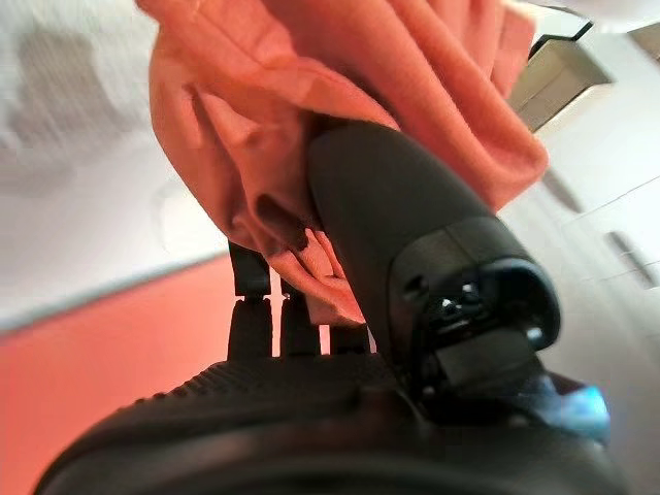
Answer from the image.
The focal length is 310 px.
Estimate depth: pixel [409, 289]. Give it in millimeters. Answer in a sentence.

The depth of pixel [409, 289] is 50 mm.

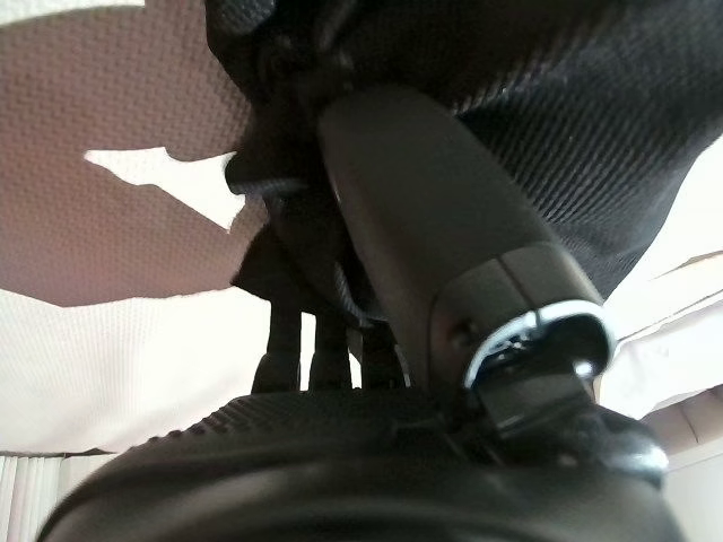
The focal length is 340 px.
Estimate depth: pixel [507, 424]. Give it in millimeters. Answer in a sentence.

The depth of pixel [507, 424] is 47 mm.

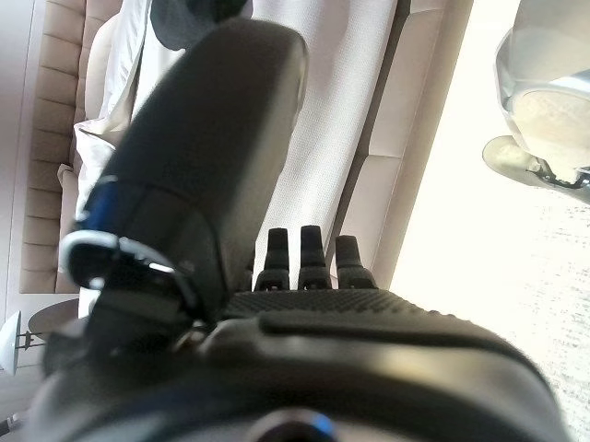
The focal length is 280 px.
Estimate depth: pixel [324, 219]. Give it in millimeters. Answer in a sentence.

The depth of pixel [324, 219] is 471 mm.

